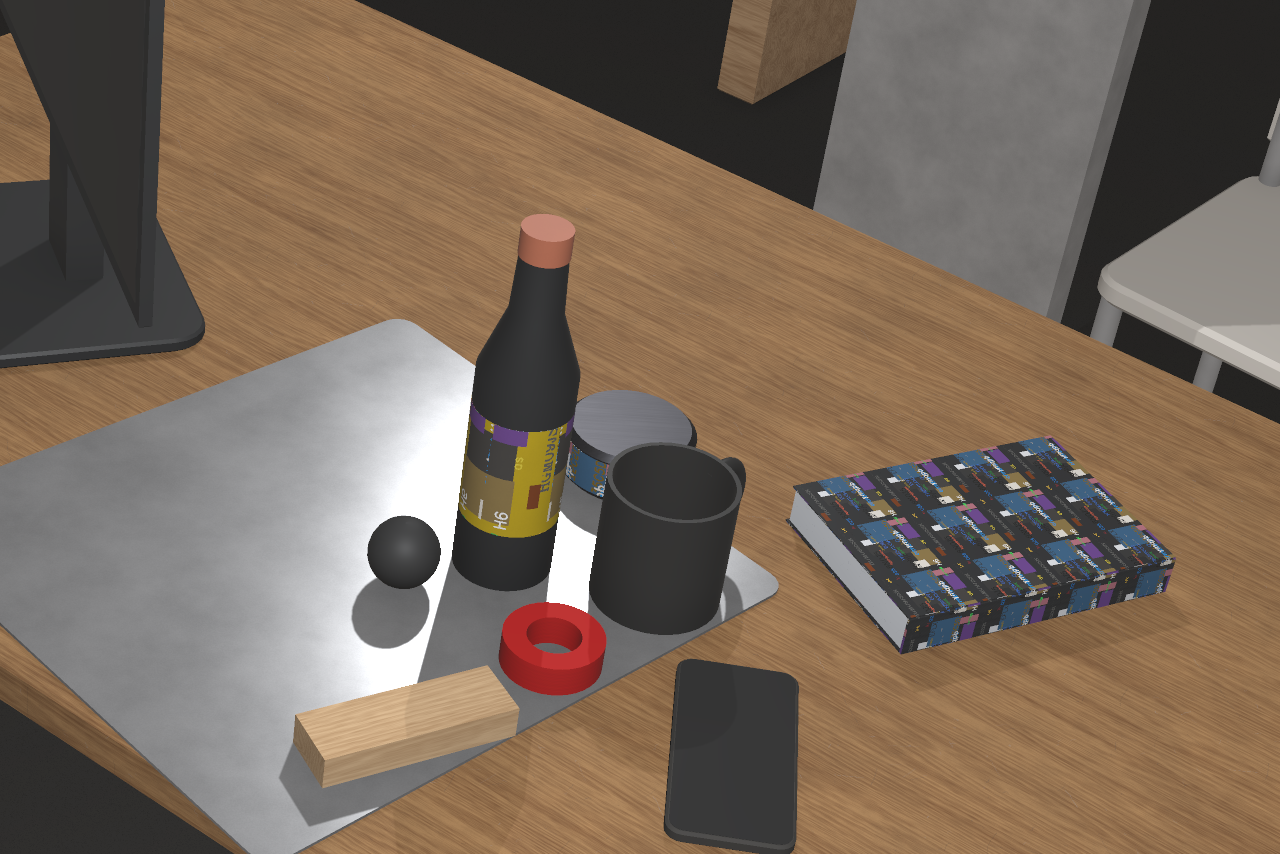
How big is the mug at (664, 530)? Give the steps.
Actual size ≈ 11.4 cm
Edge pixels: (643, 631), (683, 444)
Apparent size = √((683 - 643)² + (631 - 444)²) = 191 px
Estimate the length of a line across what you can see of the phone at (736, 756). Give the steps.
Actual size ≈ 7.2 cm
Edge pixels: (669, 751), (797, 762)
Apparent size = √((797 - 669)² + (762 - 751)²) = 128 px
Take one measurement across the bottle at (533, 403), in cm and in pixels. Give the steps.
Actual size ≈ 5.9 cm
Edge pixels: (472, 395), (575, 409)
Apparent size = √((575 - 472)² + (409 - 395)²) = 104 px
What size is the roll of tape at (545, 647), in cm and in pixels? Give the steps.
Actual size ≈ 5.8 cm
Edge pixels: (501, 640), (603, 657)
Apparent size = √((603 - 501)² + (657 - 640)²) = 103 px
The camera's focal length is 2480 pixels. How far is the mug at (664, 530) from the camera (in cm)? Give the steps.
Distance = focal length · actual size / apparent size = 2480 · 11.4 / 191 = 148.0 cm
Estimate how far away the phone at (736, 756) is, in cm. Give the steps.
Distance = focal length · actual size / apparent size = 2480 · 7.2 / 128 = 139.5 cm
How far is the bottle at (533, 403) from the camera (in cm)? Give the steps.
Distance = focal length · actual size / apparent size = 2480 · 5.9 / 104 = 140.7 cm
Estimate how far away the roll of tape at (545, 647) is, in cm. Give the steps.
Distance = focal length · actual size / apparent size = 2480 · 5.8 / 103 = 139.7 cm
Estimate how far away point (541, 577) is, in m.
1.475
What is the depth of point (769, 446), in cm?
163.5
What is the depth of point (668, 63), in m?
4.217
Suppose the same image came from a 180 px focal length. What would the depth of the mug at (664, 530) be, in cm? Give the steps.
Distance = focal length · actual size / apparent size = 180 · 11.4 / 191 = 10.7 cm
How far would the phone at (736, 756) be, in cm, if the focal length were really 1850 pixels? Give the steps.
Distance = focal length · actual size / apparent size = 1850 · 7.2 / 128 = 104.1 cm
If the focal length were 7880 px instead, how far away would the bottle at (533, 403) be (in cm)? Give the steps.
Distance = focal length · actual size / apparent size = 7880 · 5.9 / 104 = 447.0 cm
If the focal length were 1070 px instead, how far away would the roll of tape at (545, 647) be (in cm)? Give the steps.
Distance = focal length · actual size / apparent size = 1070 · 5.8 / 103 = 60.3 cm
